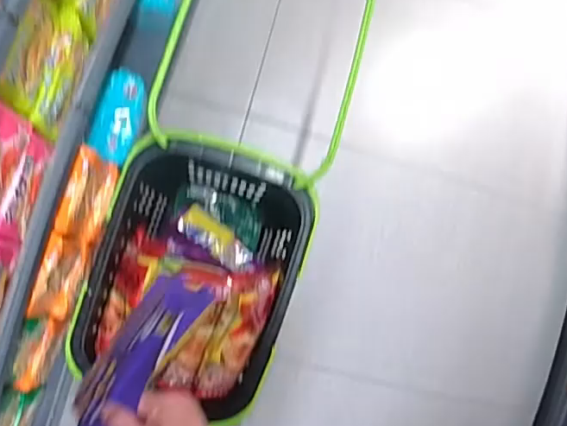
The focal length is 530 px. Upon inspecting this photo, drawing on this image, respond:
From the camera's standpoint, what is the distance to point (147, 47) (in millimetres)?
1219

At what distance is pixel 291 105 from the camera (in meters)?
1.46

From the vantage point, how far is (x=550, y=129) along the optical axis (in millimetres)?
1581

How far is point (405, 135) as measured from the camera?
59.86 inches

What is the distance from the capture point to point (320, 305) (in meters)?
1.46
